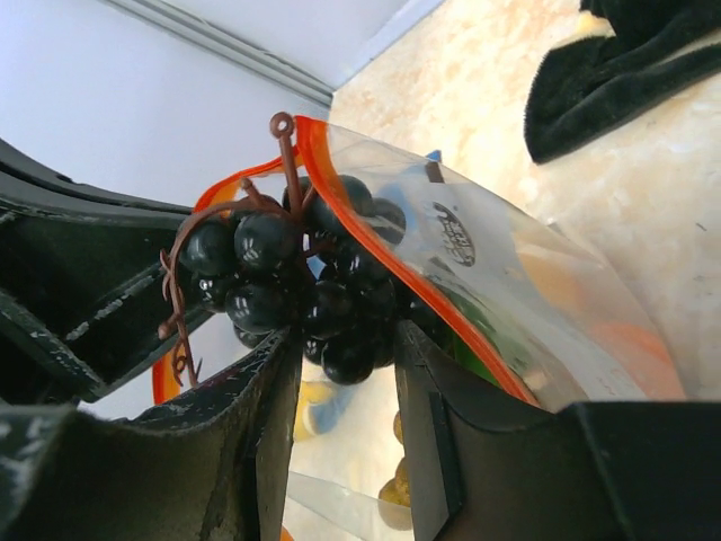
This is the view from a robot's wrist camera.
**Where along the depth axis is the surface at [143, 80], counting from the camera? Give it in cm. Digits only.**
69.0

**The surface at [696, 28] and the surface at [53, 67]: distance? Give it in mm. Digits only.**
756

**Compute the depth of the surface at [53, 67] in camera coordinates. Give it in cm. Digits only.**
62.9

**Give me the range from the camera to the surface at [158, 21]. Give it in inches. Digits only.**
27.5

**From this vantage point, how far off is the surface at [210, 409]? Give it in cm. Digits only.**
7.9

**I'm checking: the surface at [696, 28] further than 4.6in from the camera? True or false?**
true

